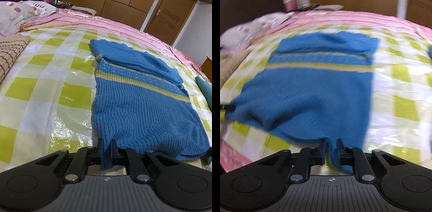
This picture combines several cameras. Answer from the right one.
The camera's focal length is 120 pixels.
how far pixel (x=279, y=91) from the sweater at (x=316, y=91)
(1) 31.1 inches
(2) 14.9 inches
(3) 7.1 inches
(4) 3.4 inches
4
Which sits in front relative to the camera, pixel (x=251, y=149) or pixel (x=386, y=93)?
(1) pixel (x=386, y=93)
(2) pixel (x=251, y=149)
2
Is pixel (x=279, y=91) at a shallower depth than pixel (x=278, y=116)?
(1) Yes
(2) No
2
Depth-wise, which is further back, the sweater at (x=316, y=91) or pixel (x=293, y=31)?
(1) pixel (x=293, y=31)
(2) the sweater at (x=316, y=91)
1
What's the distance from my viewpoint to pixel (x=275, y=79)?
(1) 11.2 inches
(2) 19.5 inches
(3) 6.4 inches
1
Tell me the distance from the viewpoint to pixel (x=318, y=110).
(1) 5.5 inches
(2) 8.2 inches
2
